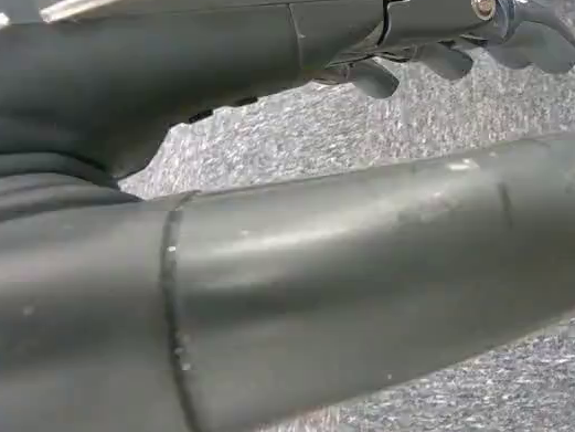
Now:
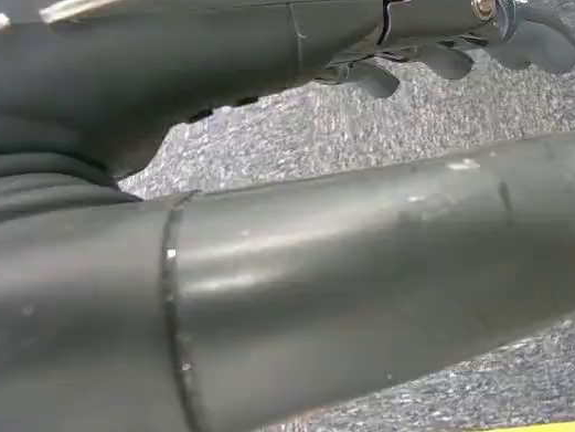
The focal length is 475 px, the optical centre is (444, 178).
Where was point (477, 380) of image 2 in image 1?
[515, 391]
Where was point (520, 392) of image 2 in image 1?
[560, 410]
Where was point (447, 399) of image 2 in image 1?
[482, 406]
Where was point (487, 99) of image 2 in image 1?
[549, 99]
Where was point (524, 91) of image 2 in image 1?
out of view
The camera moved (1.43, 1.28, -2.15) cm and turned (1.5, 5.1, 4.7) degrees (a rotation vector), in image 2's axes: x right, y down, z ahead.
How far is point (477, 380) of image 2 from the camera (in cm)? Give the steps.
In image 1: (515, 391)
Lens distortion: small
Without the rotation = (515, 391) rotated by (-1.5, -5.1, -4.7) degrees = (491, 399)
Shift in y = 399 − 380 = 19 px
Pixels from centre = 399 − 178 = 221 px
Depth = (focal length × move down − pixels from centre × move ahead) / shift = (475 × 1.28 − 221 × (-2.15)) / 19 = (608 − (-475.15)) / 19 = 1083.15 / 19 = 57.0 cm
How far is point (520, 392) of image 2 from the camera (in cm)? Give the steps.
In image 1: (560, 410)
Lens distortion: small
Without the rotation = (560, 410) rotated by (-1.5, -5.1, -4.7) degrees = (536, 412)
Shift in y = 412 − 392 = 20 px
Pixels from centre = 412 − 178 = 234 px
Depth = (focal length × move down − pixels from centre × move ahead) / shift = (475 × 1.28 − 234 × (-2.15)) / 20 = (608 − (-503.1)) / 20 = 1111.1 / 20 = 55.6 cm
